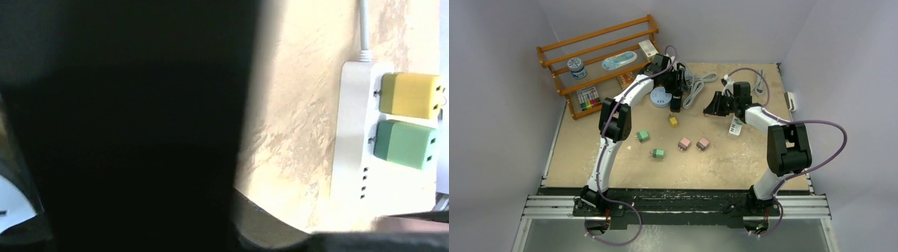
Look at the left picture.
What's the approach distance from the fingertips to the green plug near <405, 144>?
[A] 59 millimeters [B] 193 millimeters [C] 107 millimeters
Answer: C
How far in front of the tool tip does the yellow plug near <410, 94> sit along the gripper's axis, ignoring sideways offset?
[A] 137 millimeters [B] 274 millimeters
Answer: A
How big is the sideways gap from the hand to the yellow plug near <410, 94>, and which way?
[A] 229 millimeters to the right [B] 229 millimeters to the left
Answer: A
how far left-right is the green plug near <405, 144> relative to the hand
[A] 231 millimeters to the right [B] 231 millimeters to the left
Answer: A
